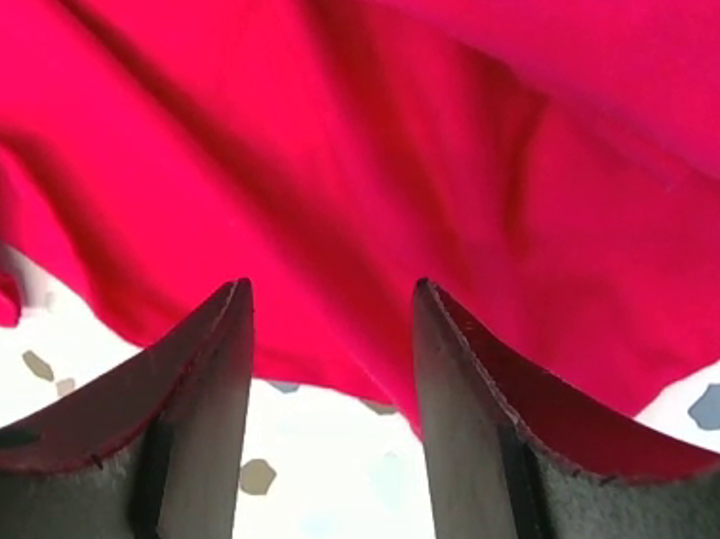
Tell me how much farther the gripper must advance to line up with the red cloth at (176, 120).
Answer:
about 0.071 m
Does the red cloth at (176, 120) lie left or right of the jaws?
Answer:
left
